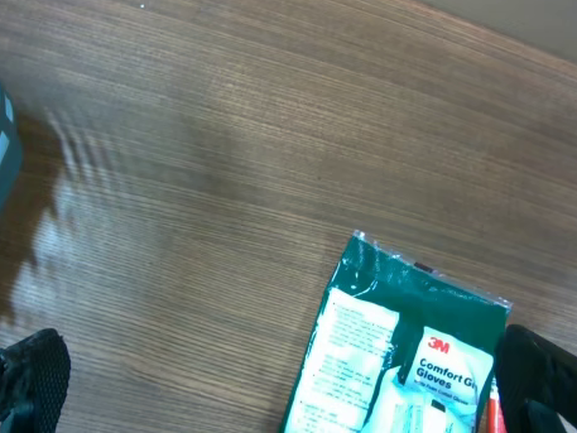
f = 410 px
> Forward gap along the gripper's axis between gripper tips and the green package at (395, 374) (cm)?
13.1
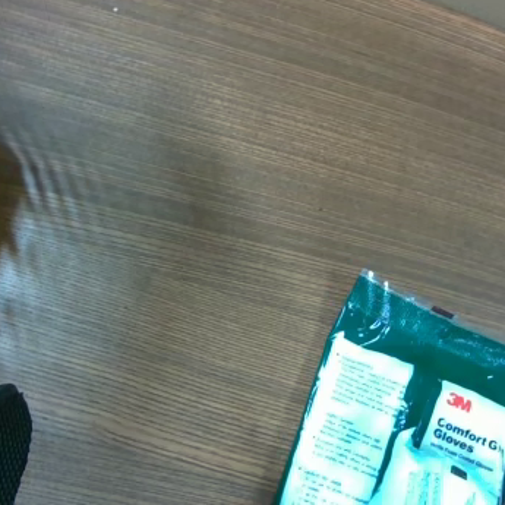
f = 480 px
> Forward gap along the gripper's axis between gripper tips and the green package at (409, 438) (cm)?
13.1
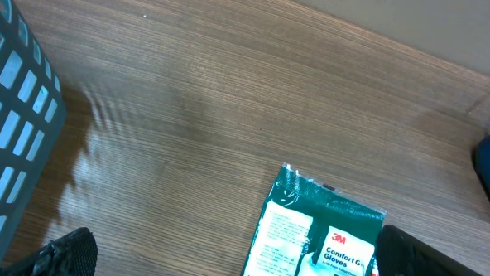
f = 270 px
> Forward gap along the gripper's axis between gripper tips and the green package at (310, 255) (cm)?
13.2
